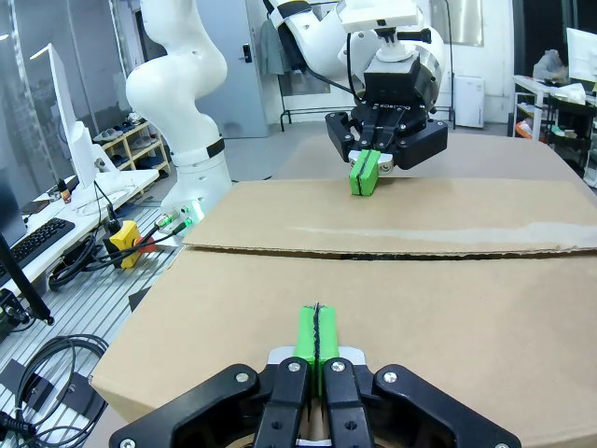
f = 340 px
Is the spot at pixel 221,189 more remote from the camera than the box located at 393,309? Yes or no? Yes.
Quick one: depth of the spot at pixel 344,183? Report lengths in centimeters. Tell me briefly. Estimated at 31.2 cm.
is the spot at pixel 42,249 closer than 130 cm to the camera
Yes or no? Yes.
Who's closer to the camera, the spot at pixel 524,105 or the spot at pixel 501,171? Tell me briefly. The spot at pixel 501,171, I think.
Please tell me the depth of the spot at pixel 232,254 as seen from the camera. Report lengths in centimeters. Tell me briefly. It's about 24.1 cm away.
